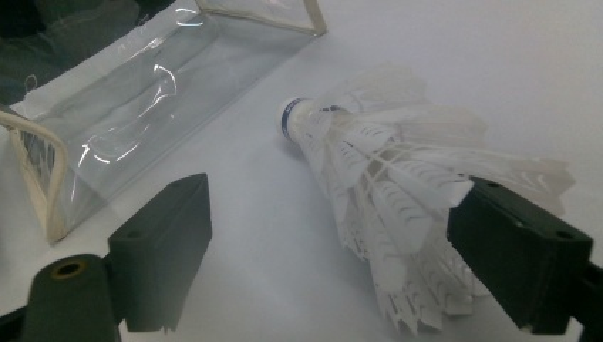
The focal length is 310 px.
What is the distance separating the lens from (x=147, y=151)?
22.4 centimetres

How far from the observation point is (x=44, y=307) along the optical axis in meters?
0.052

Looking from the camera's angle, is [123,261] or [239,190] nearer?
[123,261]

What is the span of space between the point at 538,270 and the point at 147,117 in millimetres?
268

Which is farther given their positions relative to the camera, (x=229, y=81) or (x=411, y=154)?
(x=229, y=81)

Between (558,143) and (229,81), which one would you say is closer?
(558,143)

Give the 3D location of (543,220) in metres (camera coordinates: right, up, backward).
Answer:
(0.052, -0.011, -0.066)

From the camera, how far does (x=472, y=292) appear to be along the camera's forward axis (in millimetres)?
107

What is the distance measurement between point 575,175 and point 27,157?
1.186 feet

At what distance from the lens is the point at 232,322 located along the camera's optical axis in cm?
12.6

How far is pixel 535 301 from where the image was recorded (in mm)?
63

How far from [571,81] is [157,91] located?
295mm

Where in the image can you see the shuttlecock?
(384, 171)

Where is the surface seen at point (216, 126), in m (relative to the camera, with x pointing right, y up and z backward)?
(-0.059, 0.031, -0.219)

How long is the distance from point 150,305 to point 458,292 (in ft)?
0.326

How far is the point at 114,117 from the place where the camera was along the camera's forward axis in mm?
271

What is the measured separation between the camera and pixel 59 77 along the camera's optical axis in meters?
0.382

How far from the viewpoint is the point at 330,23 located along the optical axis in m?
0.265
